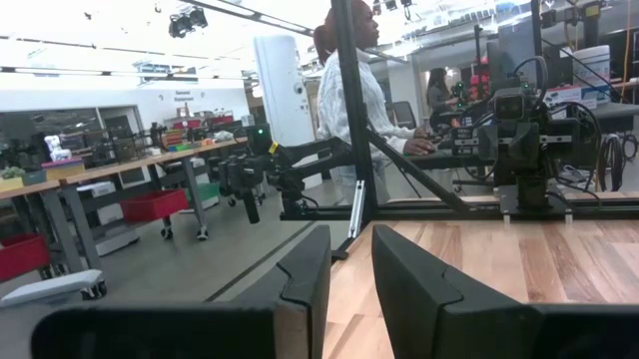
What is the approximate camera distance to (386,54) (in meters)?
5.076

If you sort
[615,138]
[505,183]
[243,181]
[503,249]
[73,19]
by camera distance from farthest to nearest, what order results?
[73,19]
[615,138]
[243,181]
[505,183]
[503,249]

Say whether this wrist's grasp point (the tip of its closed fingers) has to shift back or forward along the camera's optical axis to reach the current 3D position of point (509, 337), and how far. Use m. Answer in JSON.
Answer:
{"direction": "back", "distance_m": 0.068}

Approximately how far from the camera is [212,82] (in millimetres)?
5242

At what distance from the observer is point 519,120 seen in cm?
54.8

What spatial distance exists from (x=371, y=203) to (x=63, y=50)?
531.0 centimetres

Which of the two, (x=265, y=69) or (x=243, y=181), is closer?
(x=243, y=181)

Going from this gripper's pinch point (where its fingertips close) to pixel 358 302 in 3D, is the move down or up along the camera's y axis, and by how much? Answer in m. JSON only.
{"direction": "down", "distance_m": 0.167}

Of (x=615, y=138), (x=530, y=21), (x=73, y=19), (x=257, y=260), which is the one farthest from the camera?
(x=73, y=19)

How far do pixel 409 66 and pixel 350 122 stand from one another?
4693mm

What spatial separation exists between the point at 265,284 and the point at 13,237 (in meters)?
3.163

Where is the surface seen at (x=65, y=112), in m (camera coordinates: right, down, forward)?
(-3.439, -0.935, 4.313)

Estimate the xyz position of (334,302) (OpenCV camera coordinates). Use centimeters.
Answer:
(2.2, 19.0, 50.6)

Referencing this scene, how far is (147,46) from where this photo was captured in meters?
4.751

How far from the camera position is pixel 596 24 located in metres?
1.226

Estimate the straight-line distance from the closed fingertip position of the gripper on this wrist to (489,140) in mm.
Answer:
523

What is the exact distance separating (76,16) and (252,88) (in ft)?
8.108

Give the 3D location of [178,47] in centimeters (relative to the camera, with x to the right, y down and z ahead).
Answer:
(-217.6, -204.8, 490.5)

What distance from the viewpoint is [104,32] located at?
447.9 centimetres

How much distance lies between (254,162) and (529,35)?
950 mm

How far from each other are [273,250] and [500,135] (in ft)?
8.478

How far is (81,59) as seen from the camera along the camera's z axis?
4412mm

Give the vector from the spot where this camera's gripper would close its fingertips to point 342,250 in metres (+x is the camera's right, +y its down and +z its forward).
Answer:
(0.036, 0.127, 0.574)

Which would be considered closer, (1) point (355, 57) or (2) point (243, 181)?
(1) point (355, 57)

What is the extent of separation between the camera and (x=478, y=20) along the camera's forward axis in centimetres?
457.3

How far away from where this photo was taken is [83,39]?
172.33 inches

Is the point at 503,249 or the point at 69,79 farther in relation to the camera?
the point at 69,79
